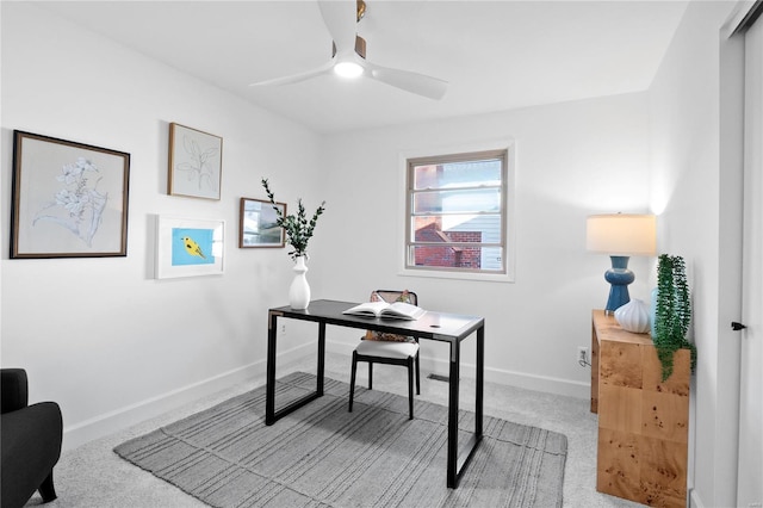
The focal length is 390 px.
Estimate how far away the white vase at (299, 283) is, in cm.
272.5
